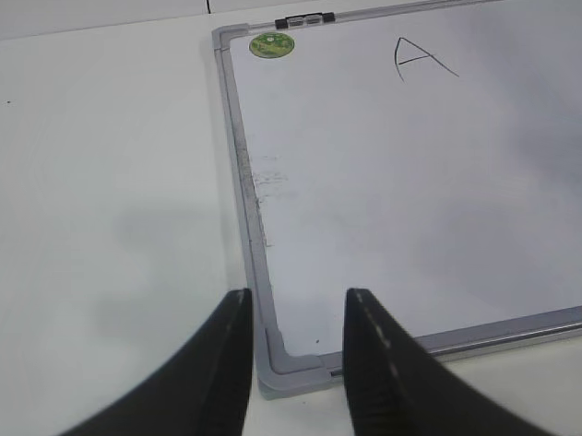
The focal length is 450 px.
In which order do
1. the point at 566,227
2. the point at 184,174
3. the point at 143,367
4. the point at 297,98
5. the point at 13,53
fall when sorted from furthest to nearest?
the point at 13,53
the point at 297,98
the point at 184,174
the point at 566,227
the point at 143,367

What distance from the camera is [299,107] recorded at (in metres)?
0.471

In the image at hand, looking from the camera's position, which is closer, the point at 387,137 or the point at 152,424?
the point at 152,424

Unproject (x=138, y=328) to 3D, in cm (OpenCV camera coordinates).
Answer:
(-11.2, 8.1, 33.8)

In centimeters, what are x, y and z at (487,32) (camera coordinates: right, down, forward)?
(23.2, -21.9, 53.4)

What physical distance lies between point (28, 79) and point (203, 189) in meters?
0.287

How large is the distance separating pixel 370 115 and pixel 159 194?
22.2 cm

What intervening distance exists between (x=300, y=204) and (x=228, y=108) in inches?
6.02

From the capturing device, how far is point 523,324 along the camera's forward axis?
1.047 ft

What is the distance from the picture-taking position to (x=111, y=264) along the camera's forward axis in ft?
1.225

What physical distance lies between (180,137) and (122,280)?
0.538ft

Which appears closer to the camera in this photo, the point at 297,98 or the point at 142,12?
the point at 297,98

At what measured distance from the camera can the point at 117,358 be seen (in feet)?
1.069

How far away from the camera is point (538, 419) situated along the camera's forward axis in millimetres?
292

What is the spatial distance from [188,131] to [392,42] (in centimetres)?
26.2

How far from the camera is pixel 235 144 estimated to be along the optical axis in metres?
0.444

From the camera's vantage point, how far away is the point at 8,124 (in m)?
0.482

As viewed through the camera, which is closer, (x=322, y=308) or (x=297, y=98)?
(x=322, y=308)

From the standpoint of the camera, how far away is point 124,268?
0.370 meters

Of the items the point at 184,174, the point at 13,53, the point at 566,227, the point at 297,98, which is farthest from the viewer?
the point at 13,53

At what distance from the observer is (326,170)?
0.416 meters

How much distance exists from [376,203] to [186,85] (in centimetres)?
26.6

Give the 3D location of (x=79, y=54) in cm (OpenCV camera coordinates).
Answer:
(-26.0, -20.1, 55.6)
